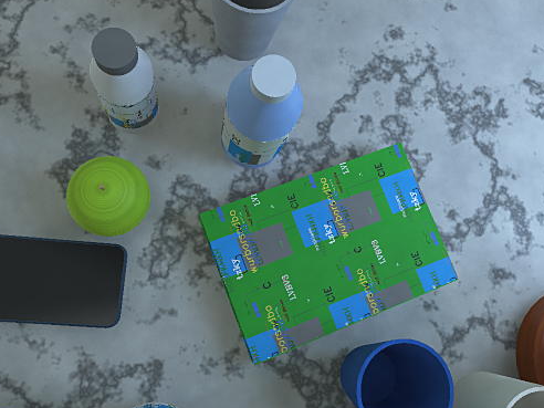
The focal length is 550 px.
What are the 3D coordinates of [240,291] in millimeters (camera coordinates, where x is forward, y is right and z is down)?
(454, -26, 72)

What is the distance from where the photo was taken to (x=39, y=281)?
1.483 ft

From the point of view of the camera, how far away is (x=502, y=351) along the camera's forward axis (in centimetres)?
50.6

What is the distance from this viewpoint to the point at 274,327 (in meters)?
0.452

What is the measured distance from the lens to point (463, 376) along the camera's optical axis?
0.496 metres

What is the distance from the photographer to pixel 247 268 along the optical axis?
458 millimetres

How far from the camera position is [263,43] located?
485mm

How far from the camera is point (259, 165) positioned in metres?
0.493

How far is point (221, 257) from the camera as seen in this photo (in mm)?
456

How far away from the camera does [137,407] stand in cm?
43.9
